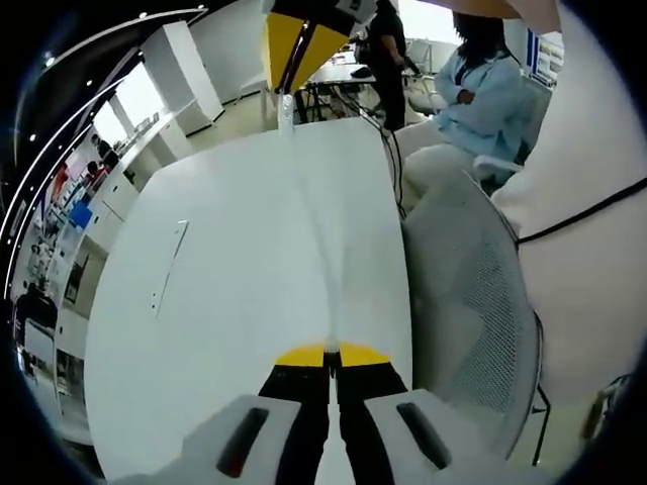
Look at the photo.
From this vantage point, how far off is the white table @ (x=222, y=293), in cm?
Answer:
around 39.2 cm
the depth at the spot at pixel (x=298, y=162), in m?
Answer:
around 0.582 m
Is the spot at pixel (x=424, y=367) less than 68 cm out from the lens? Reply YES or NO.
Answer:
YES
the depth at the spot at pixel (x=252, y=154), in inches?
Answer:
around 26.2 in
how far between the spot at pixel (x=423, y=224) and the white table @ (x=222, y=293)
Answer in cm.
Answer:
around 40.7 cm
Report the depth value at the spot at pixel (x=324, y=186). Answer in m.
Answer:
around 0.505 m
